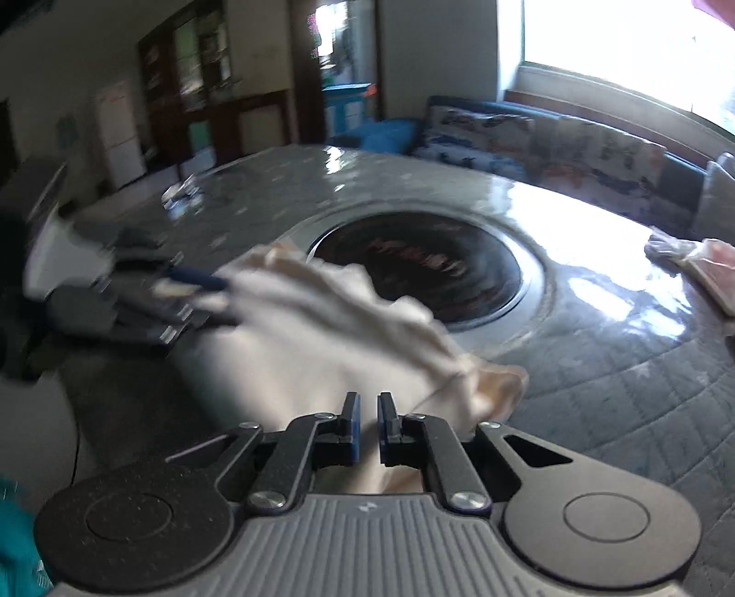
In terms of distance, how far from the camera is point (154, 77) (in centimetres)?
300.4

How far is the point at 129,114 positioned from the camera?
2.923 metres

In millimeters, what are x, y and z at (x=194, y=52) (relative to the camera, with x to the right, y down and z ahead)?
(-2225, -3411, 2927)

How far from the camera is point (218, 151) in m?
2.893

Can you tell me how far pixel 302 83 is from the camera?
223.6cm

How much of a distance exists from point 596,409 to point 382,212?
348mm

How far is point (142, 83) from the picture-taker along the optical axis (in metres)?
3.040

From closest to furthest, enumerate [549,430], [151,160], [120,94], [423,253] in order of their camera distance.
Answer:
1. [549,430]
2. [423,253]
3. [120,94]
4. [151,160]

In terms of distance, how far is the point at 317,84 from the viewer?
2322 millimetres

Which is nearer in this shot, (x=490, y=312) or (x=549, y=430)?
(x=549, y=430)

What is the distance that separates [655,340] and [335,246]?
0.351 m

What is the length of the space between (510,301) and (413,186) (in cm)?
29.8

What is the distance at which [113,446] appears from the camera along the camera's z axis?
184 mm

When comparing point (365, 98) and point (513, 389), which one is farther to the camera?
point (365, 98)

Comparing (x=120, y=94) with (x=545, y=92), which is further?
(x=120, y=94)

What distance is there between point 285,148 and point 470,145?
1189 millimetres

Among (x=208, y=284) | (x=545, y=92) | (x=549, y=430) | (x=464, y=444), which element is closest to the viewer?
(x=464, y=444)

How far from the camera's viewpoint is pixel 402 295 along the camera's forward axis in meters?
0.302

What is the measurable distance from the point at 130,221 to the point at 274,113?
8.246 ft

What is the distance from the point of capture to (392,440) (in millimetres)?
96

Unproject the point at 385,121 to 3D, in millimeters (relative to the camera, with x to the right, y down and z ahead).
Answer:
(96, -1090, 1664)

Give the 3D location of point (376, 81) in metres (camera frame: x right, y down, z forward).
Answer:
(0.061, -1.596, 1.892)

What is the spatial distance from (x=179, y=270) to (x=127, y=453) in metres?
0.146
